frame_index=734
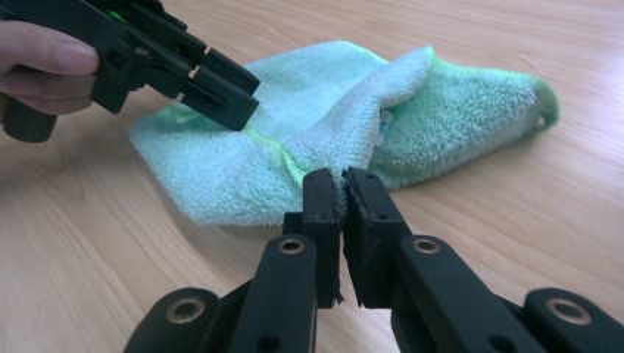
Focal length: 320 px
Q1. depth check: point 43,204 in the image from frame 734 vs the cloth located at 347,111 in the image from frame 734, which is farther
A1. point 43,204 in the image from frame 734

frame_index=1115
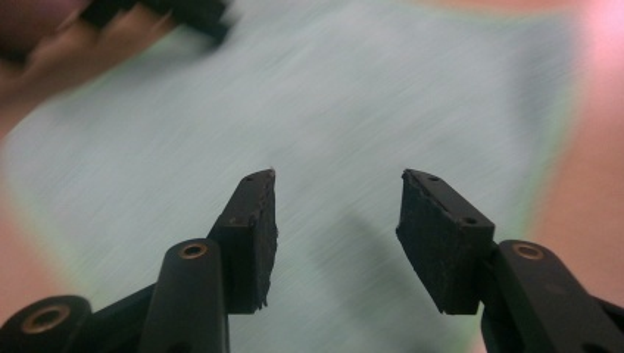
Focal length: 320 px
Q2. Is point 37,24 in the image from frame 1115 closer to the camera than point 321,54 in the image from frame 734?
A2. yep

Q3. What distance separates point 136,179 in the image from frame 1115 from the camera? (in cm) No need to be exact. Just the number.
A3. 16

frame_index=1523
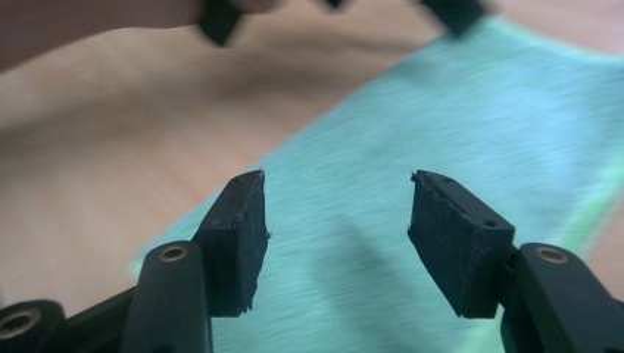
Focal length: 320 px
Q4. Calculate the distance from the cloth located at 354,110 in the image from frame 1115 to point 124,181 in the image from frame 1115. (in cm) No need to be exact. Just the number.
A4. 12

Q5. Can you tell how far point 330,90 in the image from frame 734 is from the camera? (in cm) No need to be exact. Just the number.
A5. 25

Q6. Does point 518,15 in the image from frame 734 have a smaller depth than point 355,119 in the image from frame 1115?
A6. nope

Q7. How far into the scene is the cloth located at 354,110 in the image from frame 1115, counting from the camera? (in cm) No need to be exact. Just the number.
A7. 16

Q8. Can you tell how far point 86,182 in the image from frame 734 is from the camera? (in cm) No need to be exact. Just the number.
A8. 22

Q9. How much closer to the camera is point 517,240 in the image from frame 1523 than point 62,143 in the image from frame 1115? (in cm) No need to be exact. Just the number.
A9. 4

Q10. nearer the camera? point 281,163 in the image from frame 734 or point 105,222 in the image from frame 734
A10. point 281,163 in the image from frame 734

